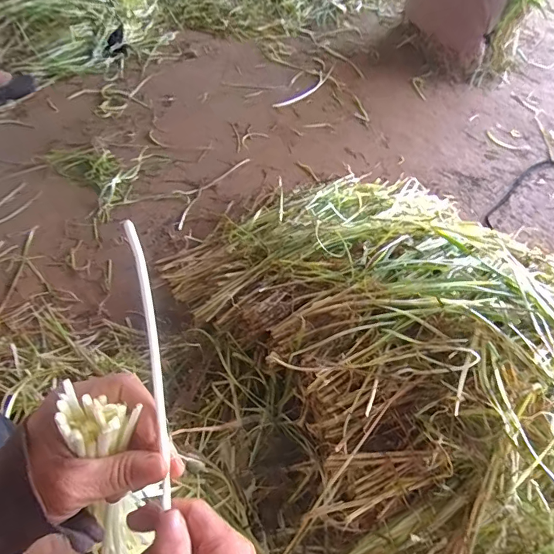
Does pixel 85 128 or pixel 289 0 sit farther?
pixel 289 0

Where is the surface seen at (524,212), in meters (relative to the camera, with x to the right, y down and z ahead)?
(0.704, -0.178, 1.267)

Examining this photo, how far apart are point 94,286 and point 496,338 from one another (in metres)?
0.82

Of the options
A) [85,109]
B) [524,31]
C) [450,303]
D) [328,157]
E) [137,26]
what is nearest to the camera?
[450,303]

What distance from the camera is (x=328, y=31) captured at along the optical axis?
1889 mm

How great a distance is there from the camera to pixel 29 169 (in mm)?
1250

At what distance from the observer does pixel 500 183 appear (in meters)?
1.33

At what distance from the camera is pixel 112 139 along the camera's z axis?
1.36 m

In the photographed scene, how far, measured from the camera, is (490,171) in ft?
4.50

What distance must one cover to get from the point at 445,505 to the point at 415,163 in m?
1.07

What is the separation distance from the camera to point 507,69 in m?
1.76

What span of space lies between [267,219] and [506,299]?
61.4 cm

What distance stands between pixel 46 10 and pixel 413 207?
1.31m

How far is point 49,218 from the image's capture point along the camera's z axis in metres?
1.13

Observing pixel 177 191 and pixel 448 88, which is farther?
pixel 448 88

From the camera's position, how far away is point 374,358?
2.009 ft

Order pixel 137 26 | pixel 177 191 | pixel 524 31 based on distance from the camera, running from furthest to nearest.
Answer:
1. pixel 524 31
2. pixel 137 26
3. pixel 177 191

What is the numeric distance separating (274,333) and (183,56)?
1355 mm

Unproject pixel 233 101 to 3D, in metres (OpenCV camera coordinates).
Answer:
(-0.142, -0.575, 1.542)

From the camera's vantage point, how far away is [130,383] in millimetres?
263

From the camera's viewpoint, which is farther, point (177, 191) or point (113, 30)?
point (113, 30)

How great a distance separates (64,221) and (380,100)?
1119 mm

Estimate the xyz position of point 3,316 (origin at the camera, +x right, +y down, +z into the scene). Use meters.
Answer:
(-0.573, 0.087, 0.944)
